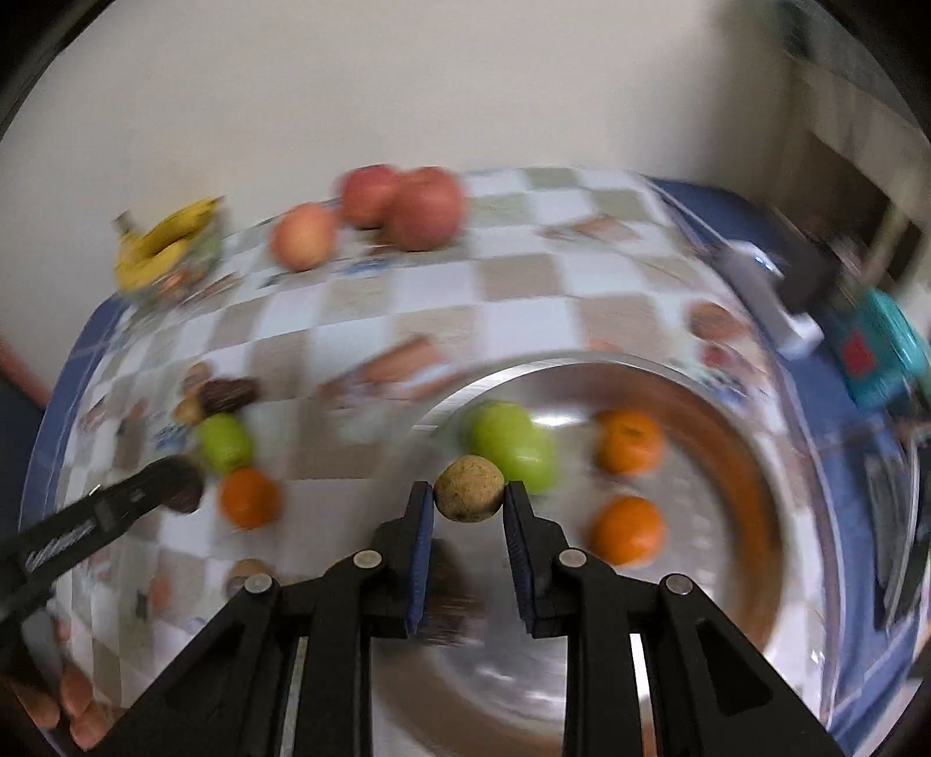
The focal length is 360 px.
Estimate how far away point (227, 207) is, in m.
0.374
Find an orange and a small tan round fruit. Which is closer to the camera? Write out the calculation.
Orange: pixel (248, 498), depth ≈ 17.6 cm
Small tan round fruit: pixel (469, 490), depth ≈ 11.8 cm
Depths: 11.8 < 17.6
Answer: small tan round fruit
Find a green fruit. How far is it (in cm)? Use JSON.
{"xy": [511, 446], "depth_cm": 16.9}
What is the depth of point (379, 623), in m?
0.065
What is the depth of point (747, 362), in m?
0.201
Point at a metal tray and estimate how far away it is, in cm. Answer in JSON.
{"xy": [668, 373], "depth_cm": 18.1}
